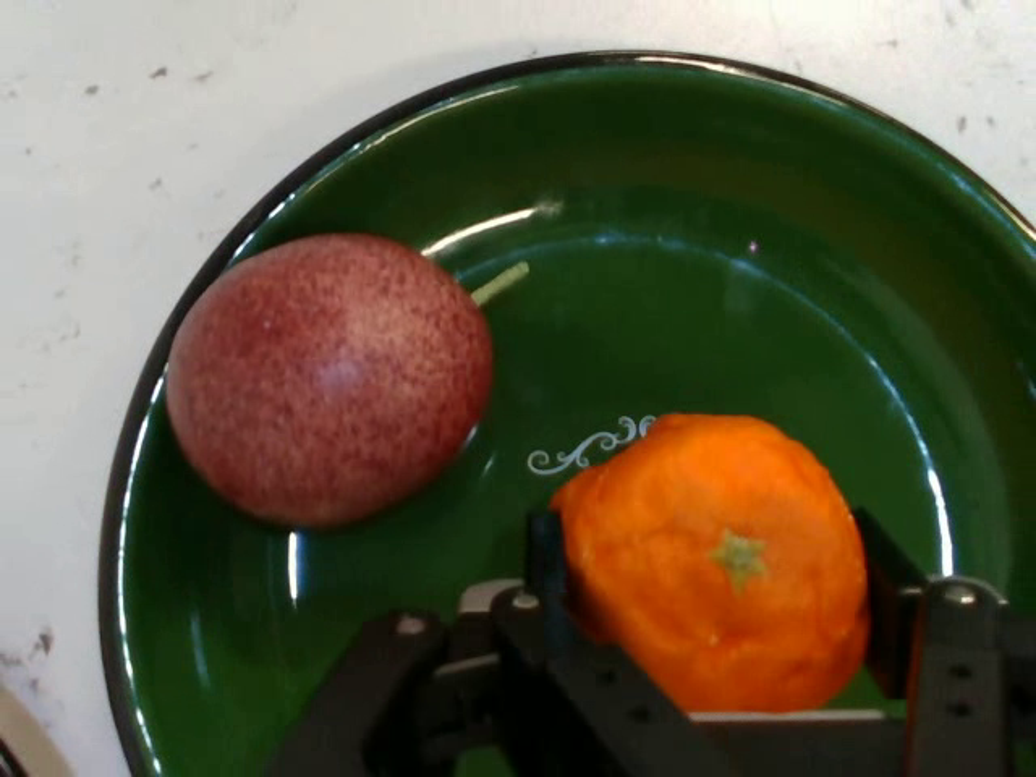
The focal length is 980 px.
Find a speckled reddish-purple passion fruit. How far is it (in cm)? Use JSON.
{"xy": [329, 377], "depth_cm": 18.6}
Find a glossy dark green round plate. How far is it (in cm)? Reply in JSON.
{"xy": [761, 211], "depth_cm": 25.0}
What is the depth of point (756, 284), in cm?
25.1
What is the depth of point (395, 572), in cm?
23.6
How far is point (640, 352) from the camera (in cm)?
24.8
